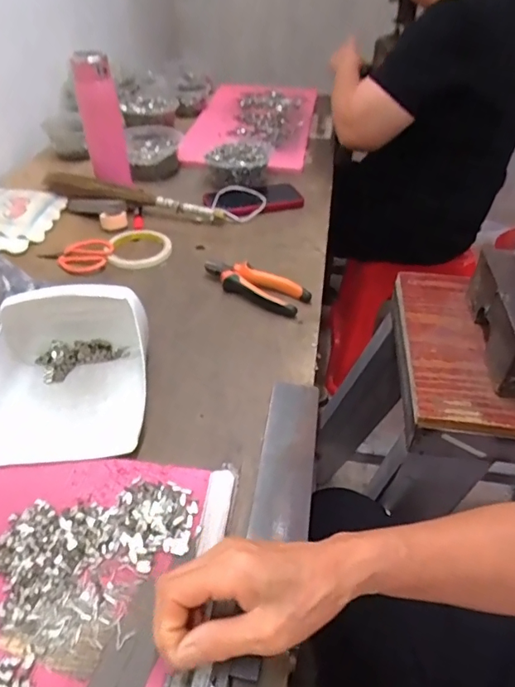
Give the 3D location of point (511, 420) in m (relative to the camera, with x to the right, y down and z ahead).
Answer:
(0.281, 0.086, 0.539)

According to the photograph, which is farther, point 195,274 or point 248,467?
point 195,274

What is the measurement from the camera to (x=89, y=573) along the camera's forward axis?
36.2 cm

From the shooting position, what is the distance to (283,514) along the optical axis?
41.0cm

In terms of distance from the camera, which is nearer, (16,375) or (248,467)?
(248,467)

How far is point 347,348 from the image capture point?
1420mm

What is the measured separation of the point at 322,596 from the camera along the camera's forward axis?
11.71 inches

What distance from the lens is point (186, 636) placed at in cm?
29.3

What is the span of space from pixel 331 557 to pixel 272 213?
61.9cm

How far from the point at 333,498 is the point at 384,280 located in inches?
29.07

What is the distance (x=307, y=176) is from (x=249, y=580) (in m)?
0.799

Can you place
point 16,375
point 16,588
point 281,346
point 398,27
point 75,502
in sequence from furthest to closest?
point 398,27 > point 281,346 > point 16,375 > point 75,502 > point 16,588

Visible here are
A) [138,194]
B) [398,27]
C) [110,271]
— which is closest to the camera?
[110,271]

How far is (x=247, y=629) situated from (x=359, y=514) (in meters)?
0.385

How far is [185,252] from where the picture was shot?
2.398 ft

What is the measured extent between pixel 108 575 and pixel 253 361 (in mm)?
266

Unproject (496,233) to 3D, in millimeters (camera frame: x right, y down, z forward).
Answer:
(1017, -467, 2075)

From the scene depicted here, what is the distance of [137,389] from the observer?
501mm

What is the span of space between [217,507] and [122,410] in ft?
0.473

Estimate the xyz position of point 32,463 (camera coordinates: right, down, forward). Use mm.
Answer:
(-201, 108, 435)

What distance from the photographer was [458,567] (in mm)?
336

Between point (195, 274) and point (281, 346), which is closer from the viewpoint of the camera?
point (281, 346)

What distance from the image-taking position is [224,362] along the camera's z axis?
54.5 cm
